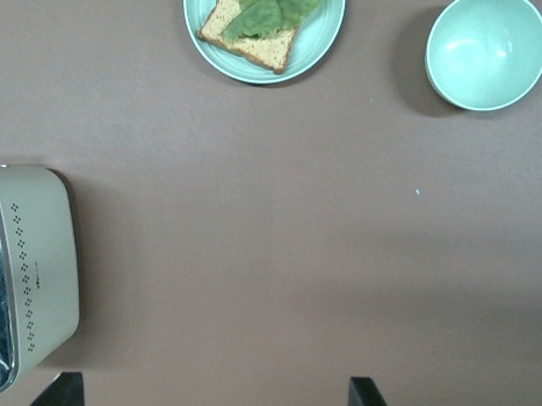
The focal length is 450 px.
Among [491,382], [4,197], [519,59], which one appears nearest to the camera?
[4,197]

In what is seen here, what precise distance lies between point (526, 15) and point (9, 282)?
2.144ft

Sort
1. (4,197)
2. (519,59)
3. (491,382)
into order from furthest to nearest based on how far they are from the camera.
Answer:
(491,382), (519,59), (4,197)

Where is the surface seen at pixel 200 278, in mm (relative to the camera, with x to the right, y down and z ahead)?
(-100, 107, 620)

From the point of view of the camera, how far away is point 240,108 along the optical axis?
0.603m

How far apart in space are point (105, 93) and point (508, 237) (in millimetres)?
572

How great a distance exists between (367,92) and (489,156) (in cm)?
17.8

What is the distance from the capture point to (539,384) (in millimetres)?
622

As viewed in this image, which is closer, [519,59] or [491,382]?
[519,59]

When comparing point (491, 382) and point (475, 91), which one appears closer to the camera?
point (475, 91)

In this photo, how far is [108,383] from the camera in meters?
0.634

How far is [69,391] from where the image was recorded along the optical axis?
13.2 cm

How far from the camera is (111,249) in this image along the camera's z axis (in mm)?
619

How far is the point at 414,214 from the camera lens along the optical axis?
1.998 feet

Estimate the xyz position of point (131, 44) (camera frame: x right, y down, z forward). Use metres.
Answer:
(-0.185, -0.210, 0.599)

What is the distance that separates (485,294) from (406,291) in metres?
0.105

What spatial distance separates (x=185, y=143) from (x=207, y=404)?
0.375 metres

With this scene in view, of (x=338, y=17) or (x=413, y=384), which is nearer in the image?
(x=338, y=17)

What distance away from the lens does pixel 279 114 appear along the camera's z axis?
603 millimetres

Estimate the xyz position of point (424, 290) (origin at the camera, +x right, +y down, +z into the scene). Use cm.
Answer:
(20.7, 12.0, 61.6)

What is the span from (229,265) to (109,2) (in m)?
0.383

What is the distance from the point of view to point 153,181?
0.611m

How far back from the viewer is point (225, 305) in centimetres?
62.2
